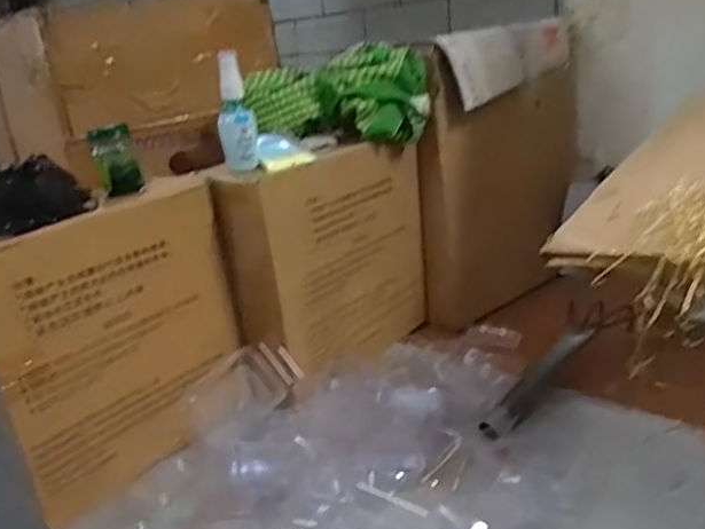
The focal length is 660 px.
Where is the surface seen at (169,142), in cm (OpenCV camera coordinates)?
(-24.6, -16.3, 89.4)

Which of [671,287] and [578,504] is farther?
[578,504]

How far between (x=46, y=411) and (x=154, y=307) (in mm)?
144

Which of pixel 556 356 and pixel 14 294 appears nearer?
pixel 14 294

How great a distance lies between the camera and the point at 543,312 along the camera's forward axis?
0.987 m

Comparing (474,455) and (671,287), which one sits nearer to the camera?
(671,287)

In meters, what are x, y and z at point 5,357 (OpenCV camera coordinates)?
(-0.295, 0.079, 0.554)

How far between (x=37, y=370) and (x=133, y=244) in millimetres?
147

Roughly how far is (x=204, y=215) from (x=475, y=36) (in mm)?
437

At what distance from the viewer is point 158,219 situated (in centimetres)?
66.7

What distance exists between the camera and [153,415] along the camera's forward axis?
68.5 cm

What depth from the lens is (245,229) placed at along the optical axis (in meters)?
0.708

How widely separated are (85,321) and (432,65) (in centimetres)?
50.6

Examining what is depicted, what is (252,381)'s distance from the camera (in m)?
0.755

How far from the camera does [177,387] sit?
70.5 centimetres

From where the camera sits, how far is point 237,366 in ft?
2.480

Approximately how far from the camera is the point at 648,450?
25.00 inches

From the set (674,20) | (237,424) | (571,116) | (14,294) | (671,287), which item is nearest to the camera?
(671,287)

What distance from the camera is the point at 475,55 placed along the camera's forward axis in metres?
0.864

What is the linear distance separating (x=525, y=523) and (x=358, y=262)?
374 mm

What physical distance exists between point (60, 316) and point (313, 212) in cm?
28.8

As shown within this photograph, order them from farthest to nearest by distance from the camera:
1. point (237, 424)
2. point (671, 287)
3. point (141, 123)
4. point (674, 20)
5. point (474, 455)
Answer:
point (674, 20) > point (141, 123) > point (237, 424) > point (474, 455) > point (671, 287)

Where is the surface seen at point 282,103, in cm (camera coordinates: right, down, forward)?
(-8.5, -19.5, 81.3)
